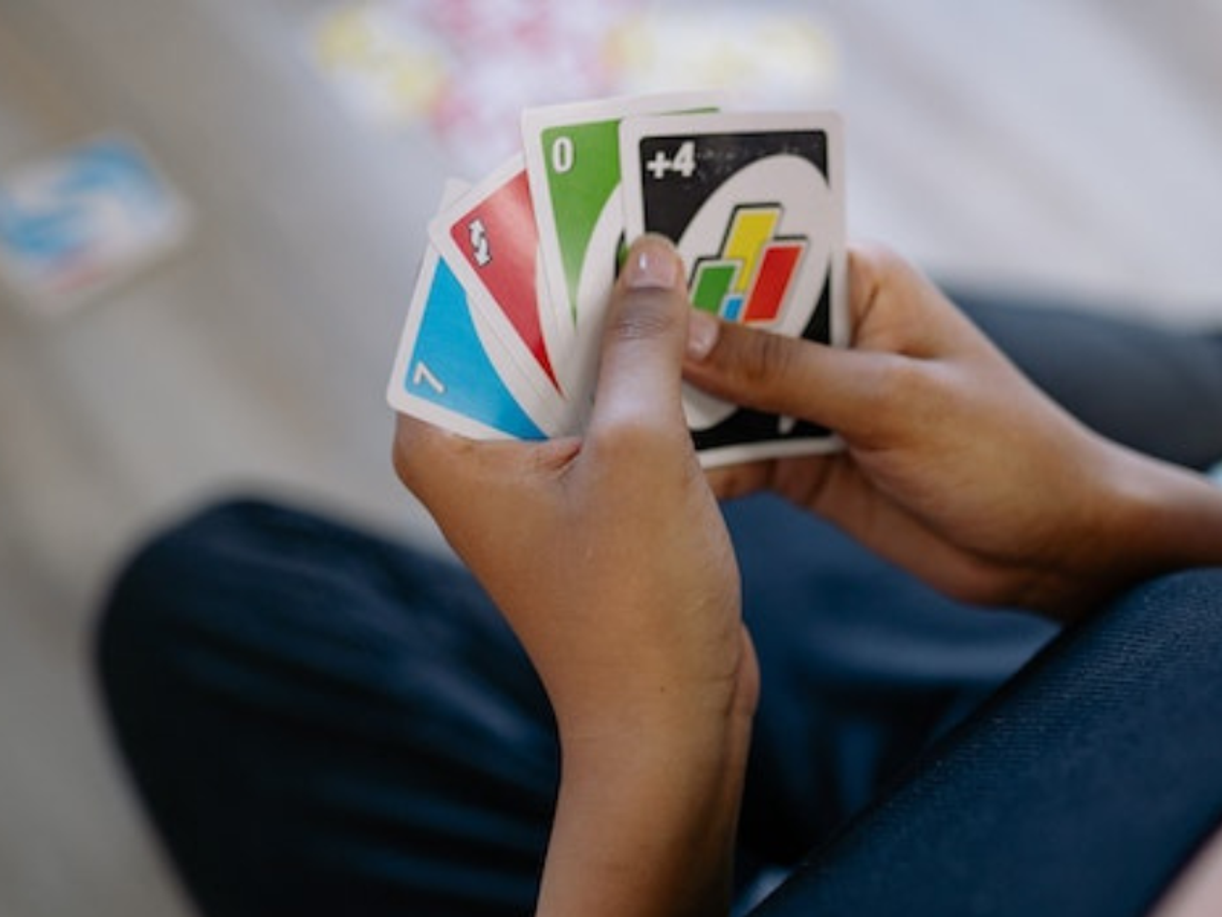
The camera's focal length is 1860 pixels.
The uno card at x=749, y=243 — real length?
A: 424 mm
B: 919 mm
C: 196 mm
D: 90 mm
D
Let me know whether the uno card at x=749, y=243 exceeds 29 mm in width.
A: No
B: Yes
B
